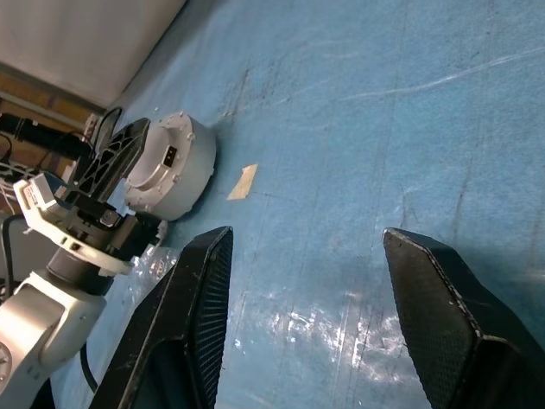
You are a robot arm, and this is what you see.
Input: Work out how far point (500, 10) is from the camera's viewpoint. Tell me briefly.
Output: The camera sees point (500, 10) at a depth of 12.6 centimetres.
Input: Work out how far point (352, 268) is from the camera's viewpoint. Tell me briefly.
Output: The camera sees point (352, 268) at a depth of 13.7 centimetres.
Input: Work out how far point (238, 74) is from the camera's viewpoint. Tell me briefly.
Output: The camera sees point (238, 74) at a depth of 31.6 centimetres.
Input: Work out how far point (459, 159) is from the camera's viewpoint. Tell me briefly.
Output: The camera sees point (459, 159) at a depth of 11.9 centimetres.
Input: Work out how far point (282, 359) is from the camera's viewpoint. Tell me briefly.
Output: The camera sees point (282, 359) at a depth of 15.0 centimetres.
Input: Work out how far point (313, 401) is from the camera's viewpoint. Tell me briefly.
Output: The camera sees point (313, 401) at a depth of 13.0 centimetres.
